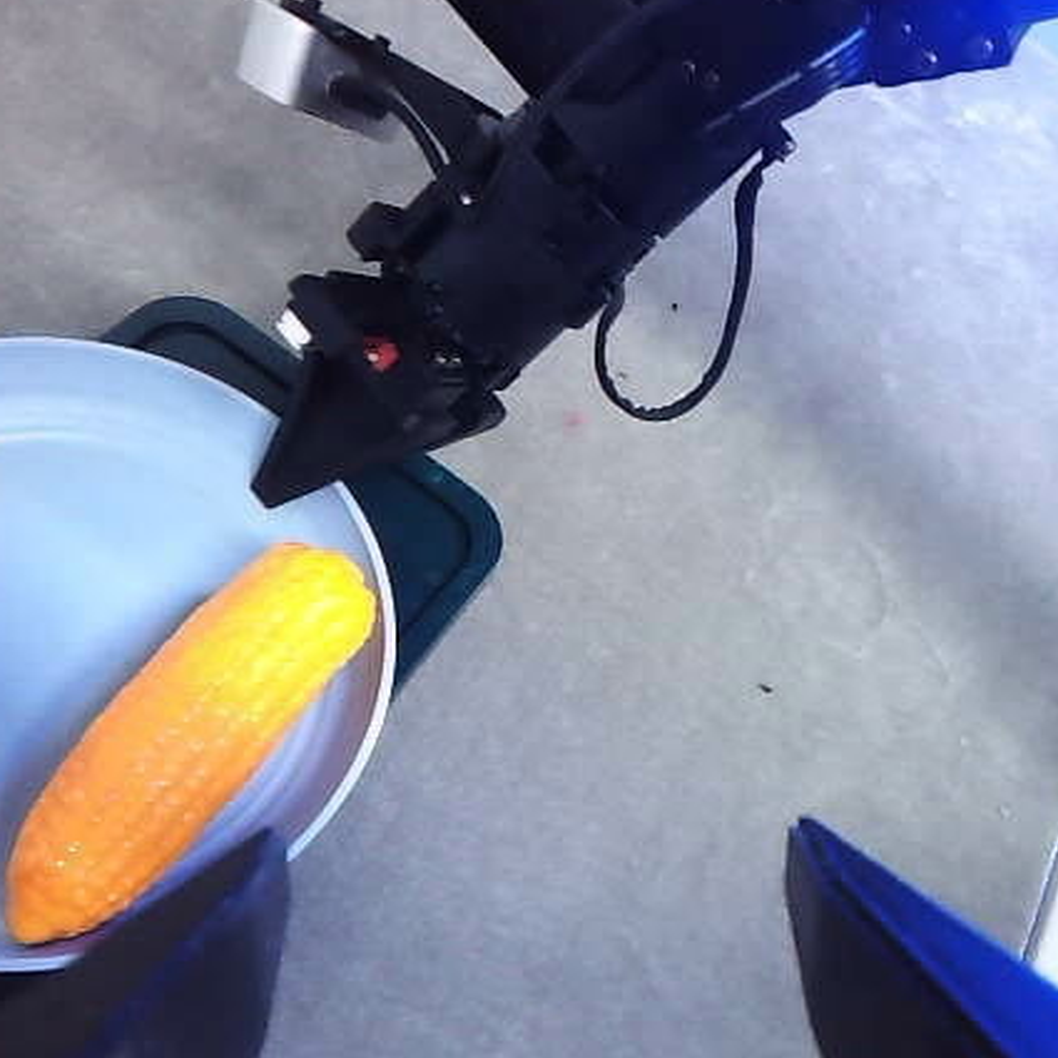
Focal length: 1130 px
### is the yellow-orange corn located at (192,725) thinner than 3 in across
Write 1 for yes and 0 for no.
1

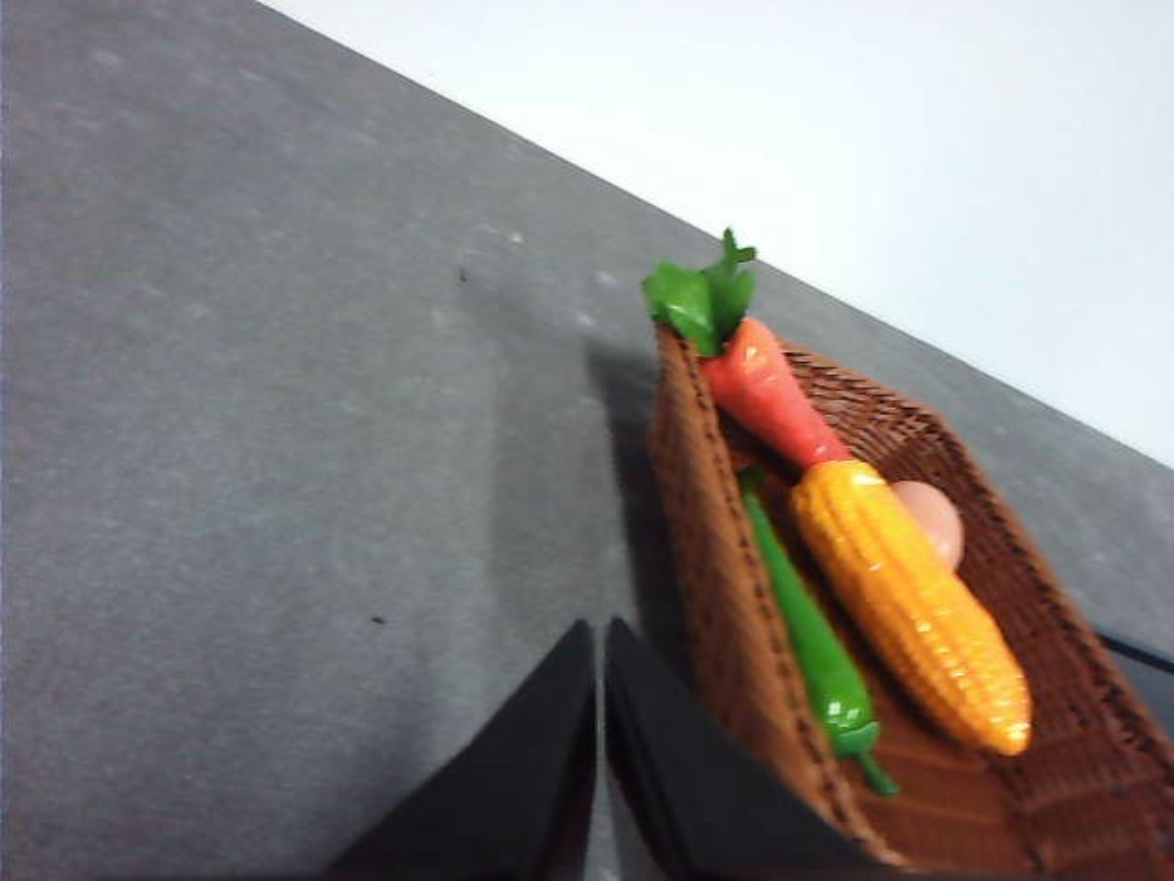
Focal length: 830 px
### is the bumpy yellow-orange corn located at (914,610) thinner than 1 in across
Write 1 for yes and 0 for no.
0

